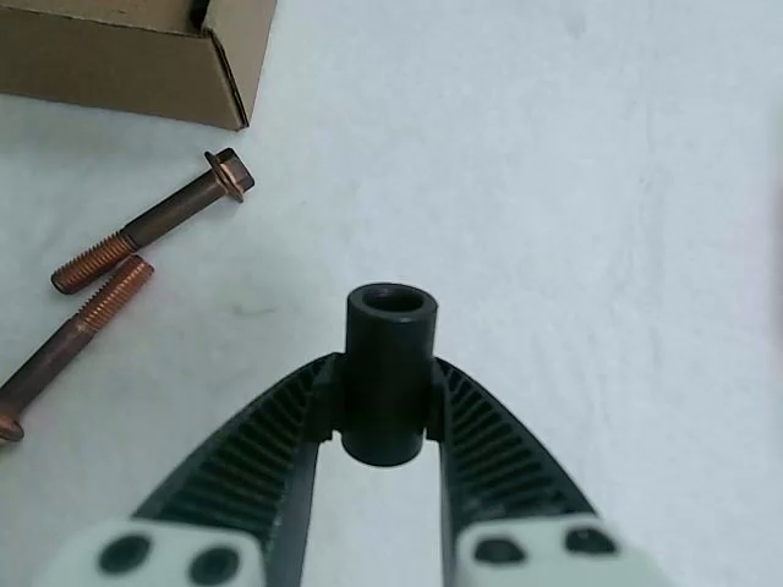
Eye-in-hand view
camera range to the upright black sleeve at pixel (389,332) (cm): 11.6
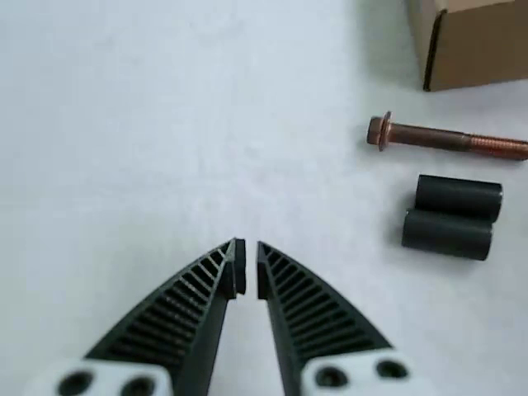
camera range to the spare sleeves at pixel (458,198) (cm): 16.0
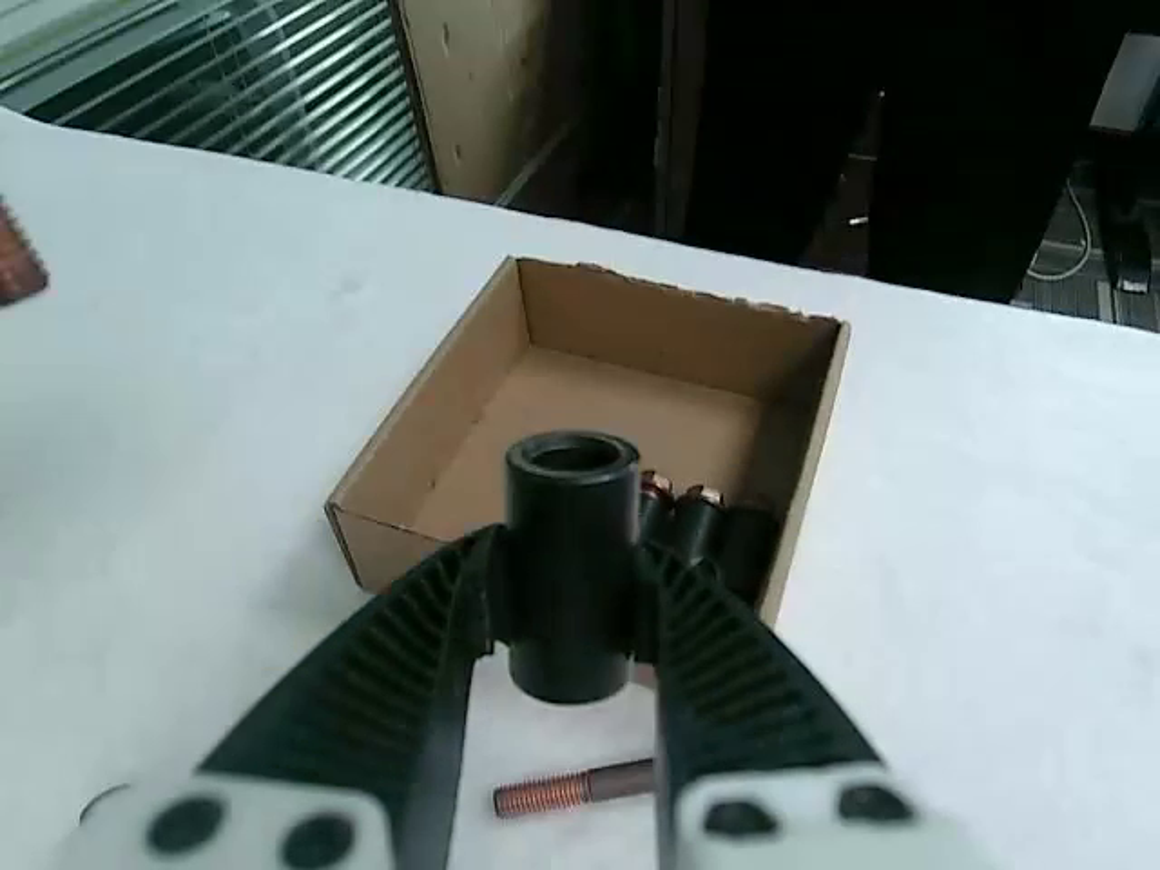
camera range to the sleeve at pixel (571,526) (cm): 12.3
